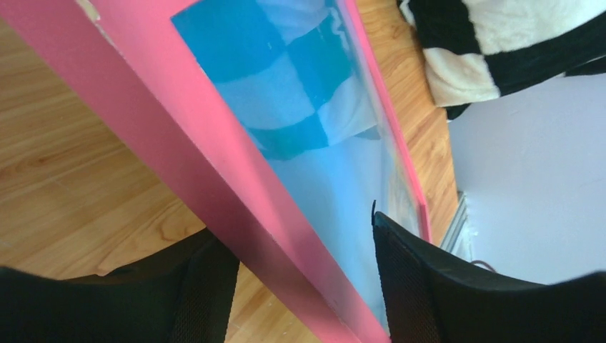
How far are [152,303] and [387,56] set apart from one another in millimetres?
451

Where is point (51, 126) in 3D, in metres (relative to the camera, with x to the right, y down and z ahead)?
(-0.135, -0.026, 0.160)

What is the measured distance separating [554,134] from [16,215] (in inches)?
30.38

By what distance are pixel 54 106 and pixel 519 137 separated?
74.2 centimetres

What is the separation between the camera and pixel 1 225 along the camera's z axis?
0.484 ft

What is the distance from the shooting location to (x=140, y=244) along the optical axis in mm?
196

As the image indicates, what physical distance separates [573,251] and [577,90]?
37.2cm

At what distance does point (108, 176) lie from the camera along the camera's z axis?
18.1cm

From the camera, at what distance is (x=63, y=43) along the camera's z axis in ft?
0.202

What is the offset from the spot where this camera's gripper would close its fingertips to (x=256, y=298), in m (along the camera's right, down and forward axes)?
(-0.045, 0.091, 0.122)

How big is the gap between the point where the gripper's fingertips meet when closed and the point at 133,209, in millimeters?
117

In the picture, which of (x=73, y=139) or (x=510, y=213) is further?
(x=510, y=213)

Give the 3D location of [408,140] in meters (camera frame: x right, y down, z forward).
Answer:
(0.163, -0.056, 0.502)

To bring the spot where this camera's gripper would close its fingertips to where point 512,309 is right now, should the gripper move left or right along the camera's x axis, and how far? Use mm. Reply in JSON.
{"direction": "right", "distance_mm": 32}

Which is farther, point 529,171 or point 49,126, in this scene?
point 529,171

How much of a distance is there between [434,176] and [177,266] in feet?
1.960

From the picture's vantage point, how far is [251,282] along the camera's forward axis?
0.266 metres

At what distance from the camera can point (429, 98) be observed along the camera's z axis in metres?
0.567

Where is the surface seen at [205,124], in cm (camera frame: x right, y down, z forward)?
(-2.7, -1.3, 8.0)

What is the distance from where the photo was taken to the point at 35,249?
0.157m

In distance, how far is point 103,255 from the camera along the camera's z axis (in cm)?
18.1

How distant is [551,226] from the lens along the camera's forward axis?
68.8 cm

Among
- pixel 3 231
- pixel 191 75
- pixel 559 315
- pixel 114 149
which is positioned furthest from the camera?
pixel 114 149

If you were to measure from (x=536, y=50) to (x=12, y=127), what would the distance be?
542 millimetres

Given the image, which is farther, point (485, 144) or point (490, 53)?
point (485, 144)

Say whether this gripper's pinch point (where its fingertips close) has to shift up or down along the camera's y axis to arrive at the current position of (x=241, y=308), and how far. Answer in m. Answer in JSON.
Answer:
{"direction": "down", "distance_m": 0.094}

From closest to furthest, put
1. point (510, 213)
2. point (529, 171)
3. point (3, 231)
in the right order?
point (3, 231) → point (529, 171) → point (510, 213)
